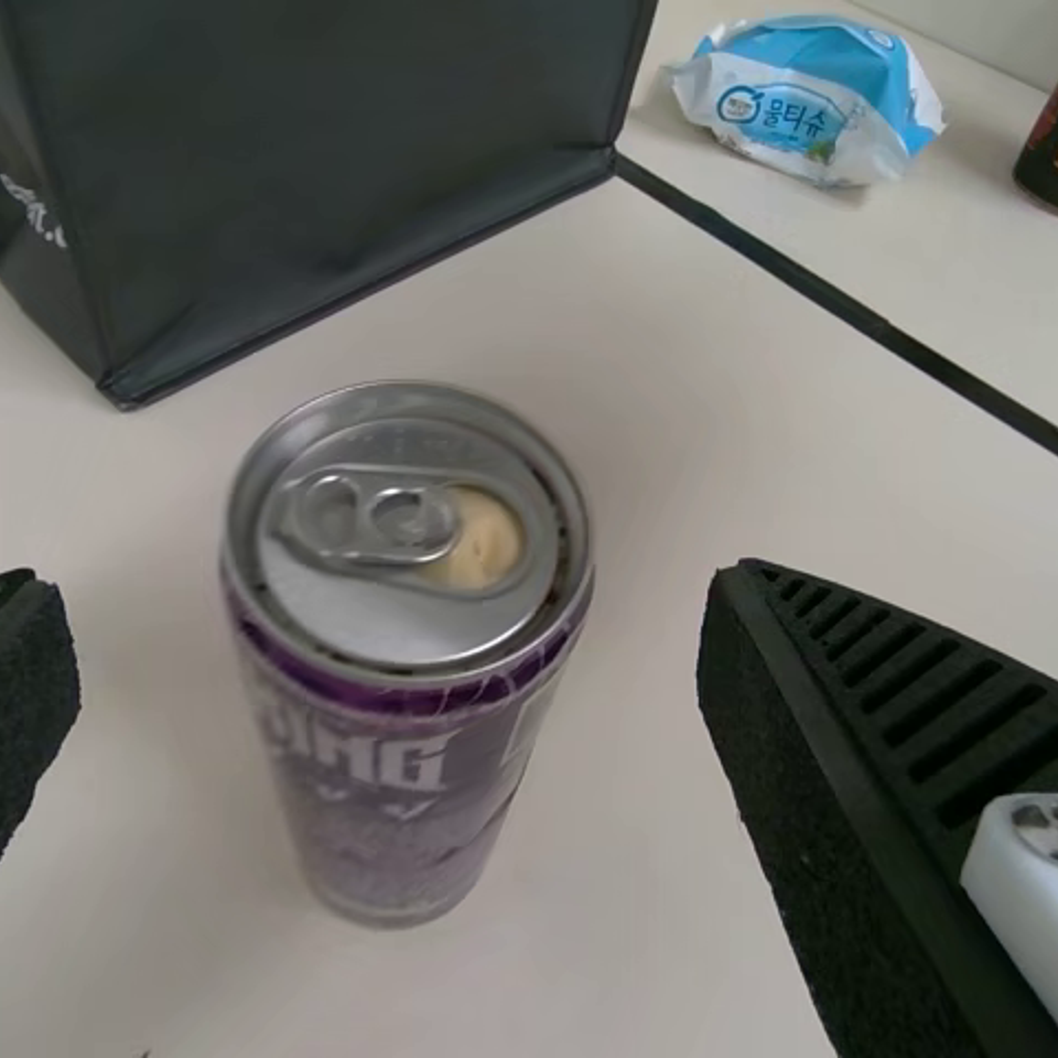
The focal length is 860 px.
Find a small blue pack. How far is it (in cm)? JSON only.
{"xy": [823, 98], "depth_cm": 43.1}
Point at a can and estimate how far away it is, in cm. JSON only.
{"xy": [411, 567], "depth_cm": 12.6}
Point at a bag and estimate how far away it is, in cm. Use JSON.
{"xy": [186, 177], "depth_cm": 28.5}
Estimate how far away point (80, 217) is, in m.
0.272
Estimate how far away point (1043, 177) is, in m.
0.456
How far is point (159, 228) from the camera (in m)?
0.293
